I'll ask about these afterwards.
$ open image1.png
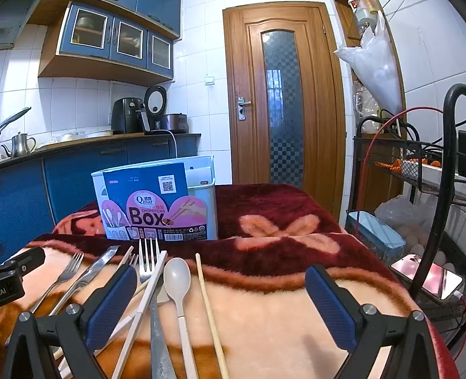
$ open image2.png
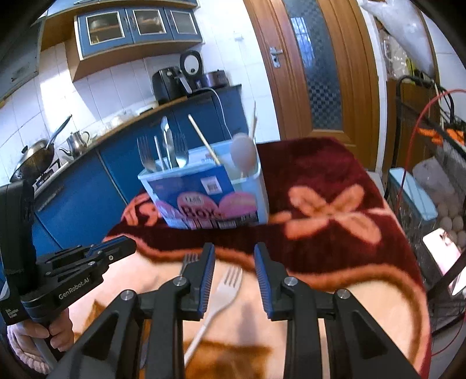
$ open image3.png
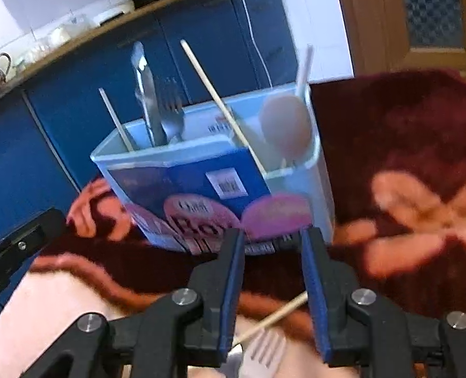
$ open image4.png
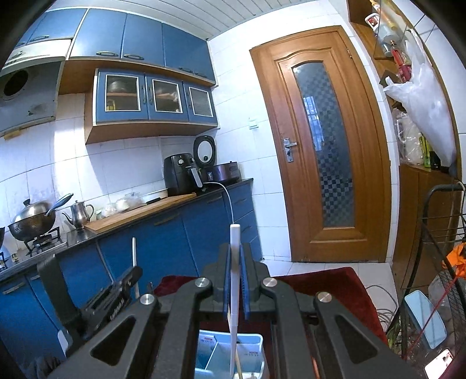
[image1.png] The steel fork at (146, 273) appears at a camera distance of 7.4 inches.
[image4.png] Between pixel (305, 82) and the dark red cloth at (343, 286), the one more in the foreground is the dark red cloth at (343, 286).
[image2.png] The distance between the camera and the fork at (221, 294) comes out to 7.3 inches.
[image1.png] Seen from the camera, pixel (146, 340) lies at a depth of 4.3 inches.
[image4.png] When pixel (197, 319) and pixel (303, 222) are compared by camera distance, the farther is pixel (303, 222).
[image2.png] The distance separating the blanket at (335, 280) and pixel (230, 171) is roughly 8.4 inches.
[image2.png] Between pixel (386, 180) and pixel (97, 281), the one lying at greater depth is pixel (386, 180).
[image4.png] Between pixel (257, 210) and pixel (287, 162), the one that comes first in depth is pixel (287, 162).
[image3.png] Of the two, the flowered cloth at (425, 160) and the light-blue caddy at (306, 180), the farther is the flowered cloth.
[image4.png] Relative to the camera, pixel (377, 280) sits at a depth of 34.2 inches.
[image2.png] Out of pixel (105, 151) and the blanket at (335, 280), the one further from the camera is pixel (105, 151).
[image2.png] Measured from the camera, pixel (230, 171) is 10.9 inches away.
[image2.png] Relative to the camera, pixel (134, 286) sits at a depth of 8.6 inches.
